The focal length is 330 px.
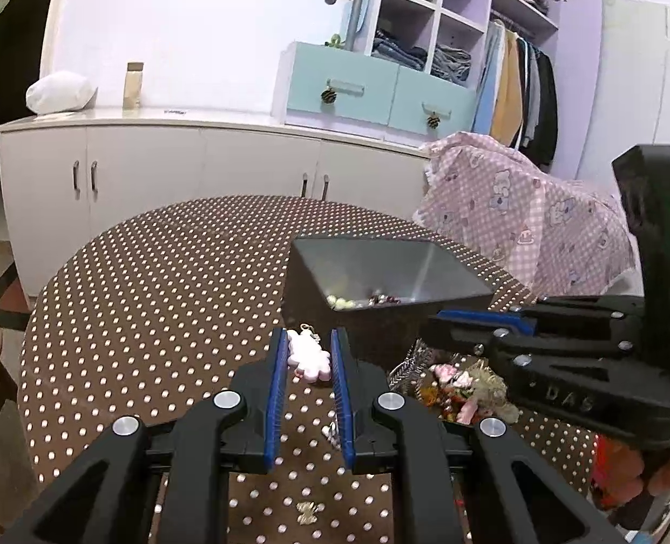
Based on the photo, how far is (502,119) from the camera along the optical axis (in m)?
1.098

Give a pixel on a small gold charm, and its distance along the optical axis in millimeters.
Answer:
(308, 512), 133 millimeters

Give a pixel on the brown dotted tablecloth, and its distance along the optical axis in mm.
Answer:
[146,299], 243 mm

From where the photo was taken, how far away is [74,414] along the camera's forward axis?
0.448 ft

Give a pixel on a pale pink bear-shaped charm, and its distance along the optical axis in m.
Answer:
(308, 360), 0.127 m

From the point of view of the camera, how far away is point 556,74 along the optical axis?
1109mm

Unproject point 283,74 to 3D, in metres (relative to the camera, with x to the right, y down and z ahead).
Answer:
(-0.177, -0.714, 1.047)

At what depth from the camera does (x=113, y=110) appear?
93.7 cm

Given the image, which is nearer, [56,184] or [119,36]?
[56,184]

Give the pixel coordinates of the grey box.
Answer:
(415,251)

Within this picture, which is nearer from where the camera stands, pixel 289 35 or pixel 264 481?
pixel 264 481

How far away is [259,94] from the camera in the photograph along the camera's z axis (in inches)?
48.37

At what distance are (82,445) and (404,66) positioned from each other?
1.254 metres

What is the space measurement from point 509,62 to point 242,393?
57.77 inches

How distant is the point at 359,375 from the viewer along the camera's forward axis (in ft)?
0.310

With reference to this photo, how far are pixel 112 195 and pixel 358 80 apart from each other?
2.911 feet

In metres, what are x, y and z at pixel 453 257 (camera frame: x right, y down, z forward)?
(0.105, -0.012, 0.283)

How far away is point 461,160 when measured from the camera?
104.9 centimetres

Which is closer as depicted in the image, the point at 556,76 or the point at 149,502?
the point at 149,502

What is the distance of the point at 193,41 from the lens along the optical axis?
3.361ft

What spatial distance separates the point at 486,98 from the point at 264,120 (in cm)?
85.1
